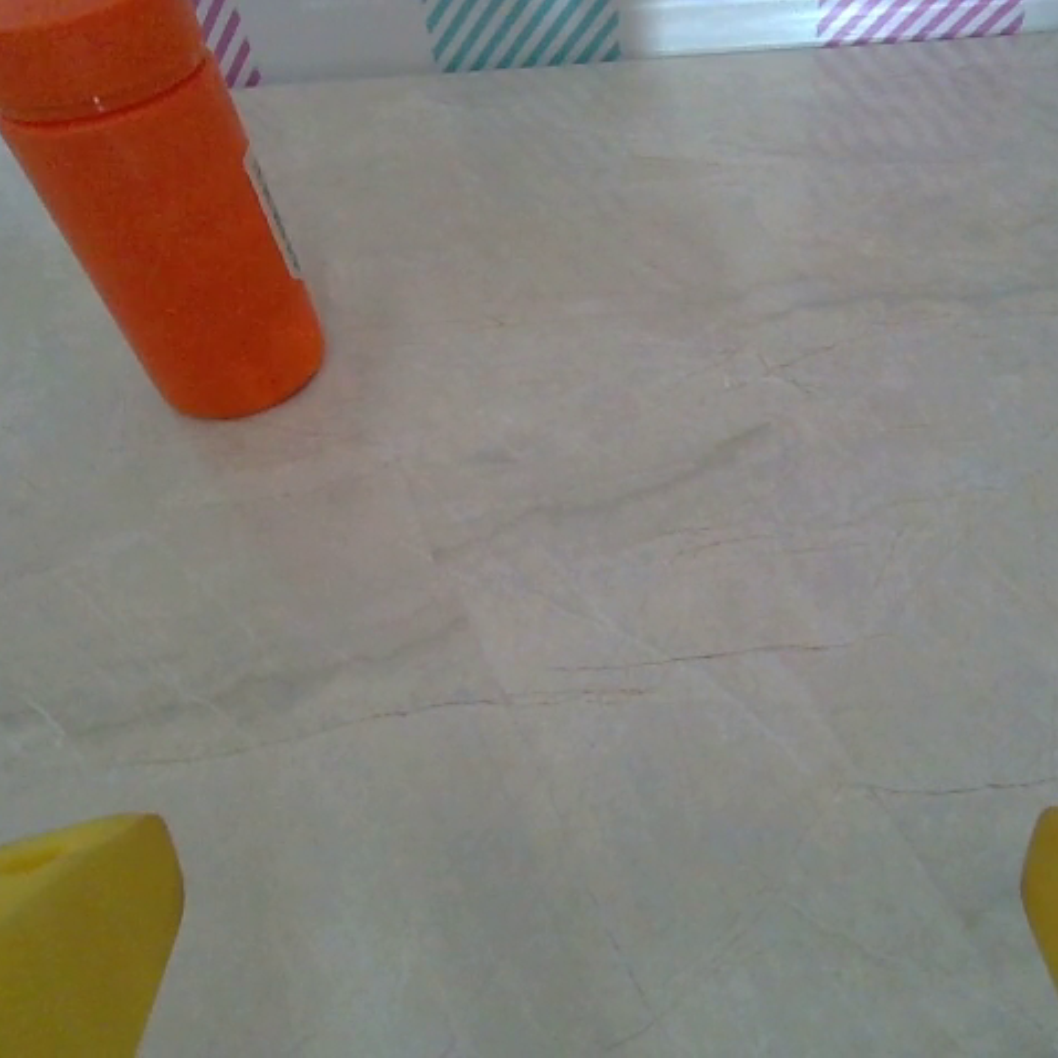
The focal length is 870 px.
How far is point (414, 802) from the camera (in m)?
0.175
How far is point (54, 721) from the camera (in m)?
0.195
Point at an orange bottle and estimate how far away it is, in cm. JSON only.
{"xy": [146, 199], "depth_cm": 20.5}
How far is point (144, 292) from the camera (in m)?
0.224
